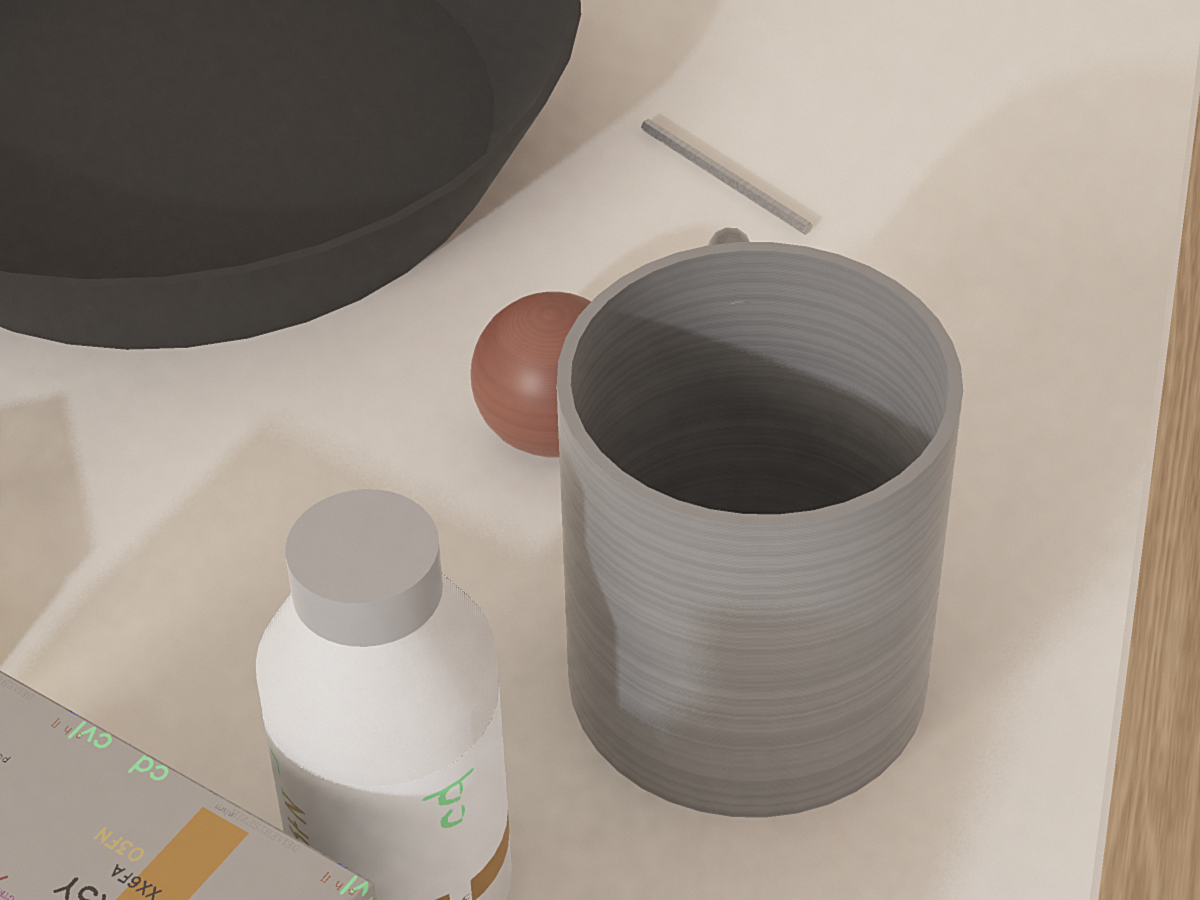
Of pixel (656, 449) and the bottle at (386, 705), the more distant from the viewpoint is pixel (656, 449).
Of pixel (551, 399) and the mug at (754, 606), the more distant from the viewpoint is pixel (551, 399).
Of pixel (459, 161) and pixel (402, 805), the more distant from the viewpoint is pixel (459, 161).
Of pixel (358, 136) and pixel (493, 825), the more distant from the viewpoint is pixel (358, 136).
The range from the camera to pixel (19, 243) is 72.6 cm.
